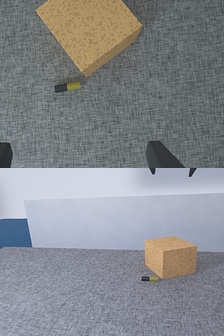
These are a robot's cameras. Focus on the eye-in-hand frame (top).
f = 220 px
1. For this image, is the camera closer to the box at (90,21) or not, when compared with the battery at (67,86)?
yes
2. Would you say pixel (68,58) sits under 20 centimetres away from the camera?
no
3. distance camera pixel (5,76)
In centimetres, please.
41.7 centimetres
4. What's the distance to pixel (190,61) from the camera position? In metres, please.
0.430 metres
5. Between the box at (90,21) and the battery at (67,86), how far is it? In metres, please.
0.133 metres
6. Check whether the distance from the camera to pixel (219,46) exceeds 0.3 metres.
yes
